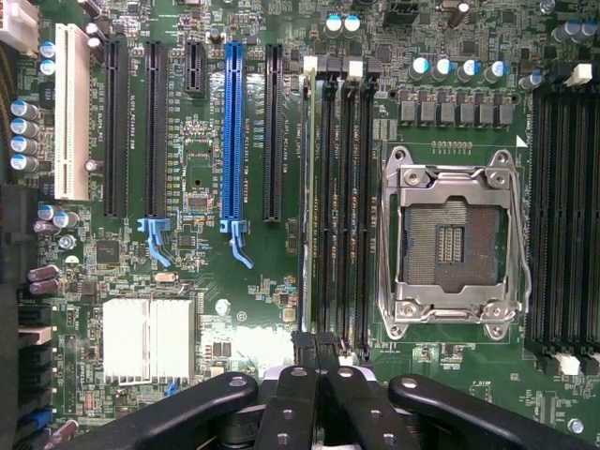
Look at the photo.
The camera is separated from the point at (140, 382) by 195 millimeters.
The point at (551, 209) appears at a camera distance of 200 millimeters.
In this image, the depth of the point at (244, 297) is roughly 199 millimeters.
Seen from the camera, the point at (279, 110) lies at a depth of 195 millimeters.
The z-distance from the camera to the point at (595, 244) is 200 millimeters.
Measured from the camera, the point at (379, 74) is 180 millimeters away.
